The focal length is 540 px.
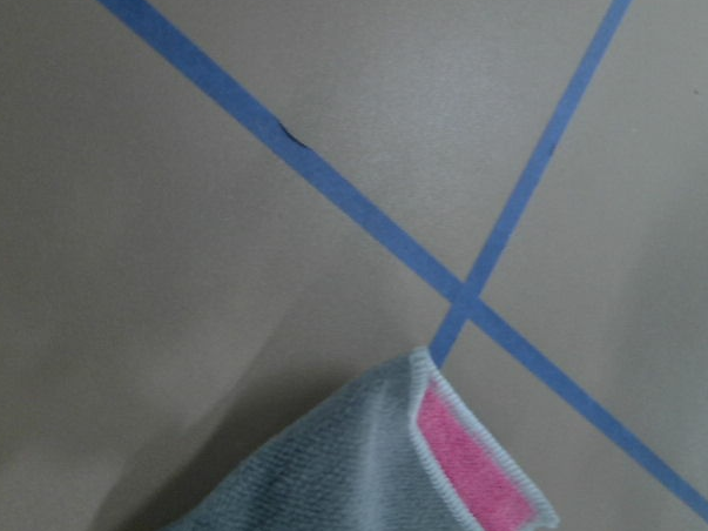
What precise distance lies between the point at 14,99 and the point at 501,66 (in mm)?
181

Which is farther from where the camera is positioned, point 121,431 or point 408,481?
point 408,481

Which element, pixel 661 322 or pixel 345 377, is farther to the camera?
pixel 661 322

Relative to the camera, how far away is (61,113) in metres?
0.155

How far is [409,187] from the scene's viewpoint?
0.689 feet

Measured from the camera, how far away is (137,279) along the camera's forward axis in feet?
0.540

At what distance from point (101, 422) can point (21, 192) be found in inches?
2.71

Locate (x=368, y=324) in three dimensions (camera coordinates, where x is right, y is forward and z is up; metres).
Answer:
(0.005, 0.201, -0.022)

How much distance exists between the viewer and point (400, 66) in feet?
0.684

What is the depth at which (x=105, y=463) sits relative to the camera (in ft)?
0.526

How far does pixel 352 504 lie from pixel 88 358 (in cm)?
9.3

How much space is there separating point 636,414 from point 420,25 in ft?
0.708

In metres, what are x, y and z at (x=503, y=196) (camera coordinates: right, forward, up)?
(0.064, 0.233, 0.029)

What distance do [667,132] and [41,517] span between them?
1.051 ft

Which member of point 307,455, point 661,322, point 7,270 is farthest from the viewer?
point 661,322

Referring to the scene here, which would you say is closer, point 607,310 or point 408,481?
point 408,481

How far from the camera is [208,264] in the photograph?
17.4 centimetres

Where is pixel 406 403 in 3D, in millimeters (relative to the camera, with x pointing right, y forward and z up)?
(18, 188, -48)

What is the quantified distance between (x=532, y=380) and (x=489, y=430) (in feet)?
0.102

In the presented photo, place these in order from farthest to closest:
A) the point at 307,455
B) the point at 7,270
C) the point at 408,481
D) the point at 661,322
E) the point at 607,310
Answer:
1. the point at 661,322
2. the point at 607,310
3. the point at 408,481
4. the point at 307,455
5. the point at 7,270

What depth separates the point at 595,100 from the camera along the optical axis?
261 millimetres

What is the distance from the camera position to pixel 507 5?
23.4 cm

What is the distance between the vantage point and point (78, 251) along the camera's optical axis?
15.7 centimetres
